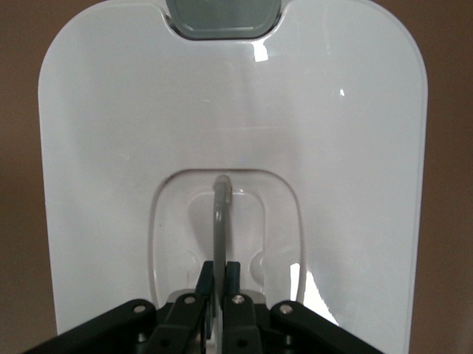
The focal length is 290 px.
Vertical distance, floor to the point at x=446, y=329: 0mm
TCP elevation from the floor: 262mm
